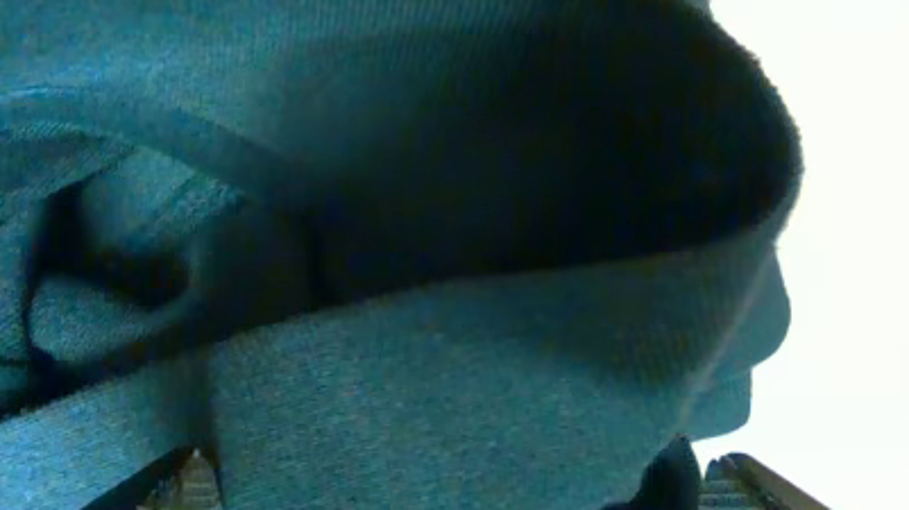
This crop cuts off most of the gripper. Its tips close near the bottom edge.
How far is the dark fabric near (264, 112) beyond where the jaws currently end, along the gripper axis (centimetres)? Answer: 7.5
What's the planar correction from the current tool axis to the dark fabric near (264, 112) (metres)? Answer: left 0.040; up 0.029
